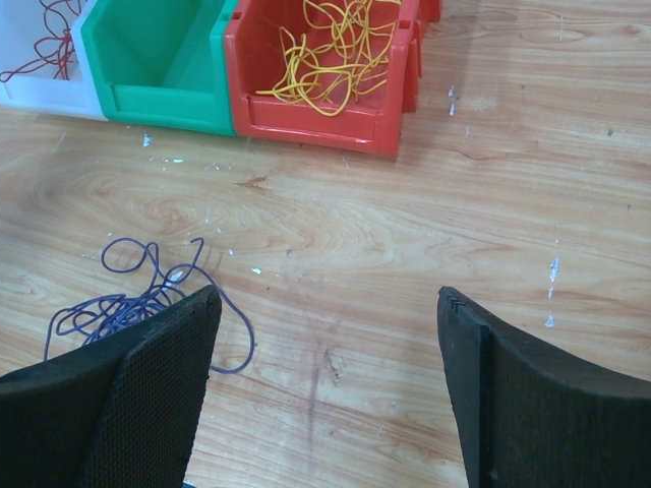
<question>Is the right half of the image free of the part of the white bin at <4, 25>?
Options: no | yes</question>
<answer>yes</answer>
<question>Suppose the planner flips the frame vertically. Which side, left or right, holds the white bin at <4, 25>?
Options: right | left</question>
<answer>left</answer>
